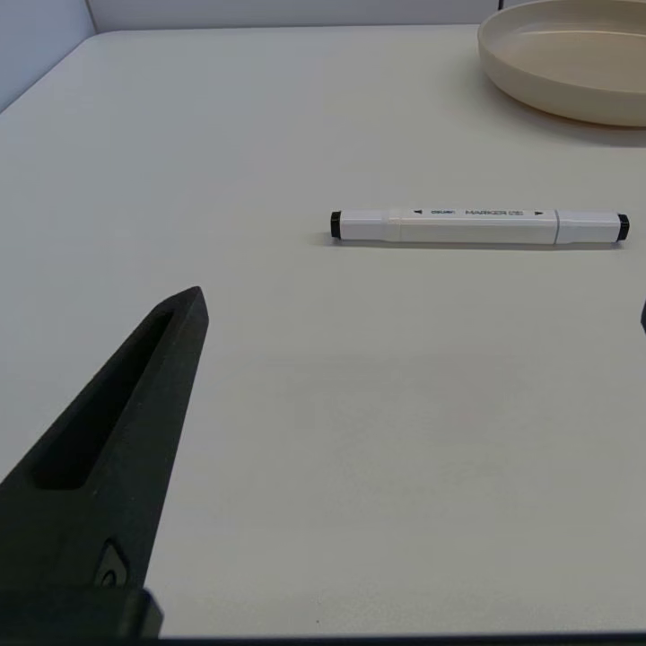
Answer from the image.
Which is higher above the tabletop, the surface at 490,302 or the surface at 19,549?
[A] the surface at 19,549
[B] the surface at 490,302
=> A
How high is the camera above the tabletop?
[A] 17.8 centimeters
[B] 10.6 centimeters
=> A
